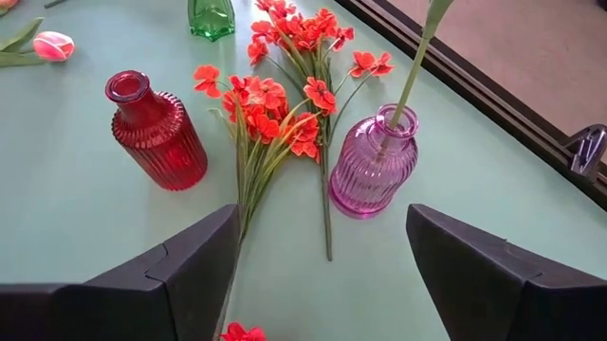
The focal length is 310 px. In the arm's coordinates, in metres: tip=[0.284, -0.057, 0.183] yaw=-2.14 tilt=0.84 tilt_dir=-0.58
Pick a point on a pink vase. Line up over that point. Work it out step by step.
Pink vase: pixel (377, 156)
Where the gripper would land: (311, 286)
Gap right in the picture ≈ 0.048 m
Gap up in the picture ≈ 0.083 m
Picture right, in the arm's axes = (cos(yaw), sin(yaw)) = (cos(-2.14), sin(-2.14)) = (-0.539, -0.842)
Picture up, in the arm's axes = (-sin(yaw), cos(yaw)) = (0.842, -0.539)
Move = gap right · picture right + gap up · picture up = 0.048 · (-0.539, -0.842) + 0.083 · (0.842, -0.539) = (0.044, -0.085) m
Goal = tip + move = (0.284, -0.057) + (0.044, -0.085) = (0.328, -0.142) m
Length of the move = √(0.044² + (-0.085)²) = 0.096 m
Already lined up (within 0.02 m)? 0.096 ≥ 0.02, so no
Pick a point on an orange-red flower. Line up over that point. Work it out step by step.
Orange-red flower: pixel (317, 91)
Where the gripper would land: (311, 286)
Gap right in the picture ≈ 0.006 m
Gap up in the picture ≈ 0.188 m
Picture right, in the arm's axes = (cos(yaw), sin(yaw)) = (cos(-2.14), sin(-2.14)) = (-0.539, -0.842)
Picture up, in the arm's axes = (-sin(yaw), cos(yaw)) = (0.842, -0.539)
Move = gap right · picture right + gap up · picture up = 0.006 · (-0.539, -0.842) + 0.188 · (0.842, -0.539) = (0.155, -0.106) m
Goal = tip + move = (0.284, -0.057) + (0.155, -0.106) = (0.439, -0.163) m
Length of the move = √(0.155² + (-0.106)²) = 0.188 m
Already lined up (within 0.02 m)? 0.188 ≥ 0.02, so no
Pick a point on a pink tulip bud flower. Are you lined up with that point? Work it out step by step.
Pink tulip bud flower: pixel (53, 44)
Where the gripper would land: (311, 286)
Gap right in the picture ≈ -0.310 m
Gap up in the picture ≈ 0.268 m
Picture right, in the arm's axes = (cos(yaw), sin(yaw)) = (cos(-2.14), sin(-2.14)) = (-0.539, -0.842)
Picture up, in the arm's axes = (-sin(yaw), cos(yaw)) = (0.842, -0.539)
Move = gap right · picture right + gap up · picture up = -0.310 · (-0.539, -0.842) + 0.268 · (0.842, -0.539) = (0.393, 0.117) m
Goal = tip + move = (0.284, -0.057) + (0.393, 0.117) = (0.677, 0.060) m
Length of the move = √(0.393² + 0.117²) = 0.410 m
Lined up (within 0.02 m)? 0.410 ≥ 0.02, so no
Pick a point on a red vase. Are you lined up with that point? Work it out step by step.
Red vase: pixel (153, 129)
Where the gripper would land: (311, 286)
Gap right in the picture ≈ -0.127 m
Gap up in the picture ≈ 0.104 m
Picture right, in the arm's axes = (cos(yaw), sin(yaw)) = (cos(-2.14), sin(-2.14)) = (-0.539, -0.842)
Picture up, in the arm's axes = (-sin(yaw), cos(yaw)) = (0.842, -0.539)
Move = gap right · picture right + gap up · picture up = -0.127 · (-0.539, -0.842) + 0.104 · (0.842, -0.539) = (0.156, 0.051) m
Goal = tip + move = (0.284, -0.057) + (0.156, 0.051) = (0.440, -0.006) m
Length of the move = √(0.156² + 0.051²) = 0.164 m
Lined up (within 0.02 m)? 0.164 ≥ 0.02, so no
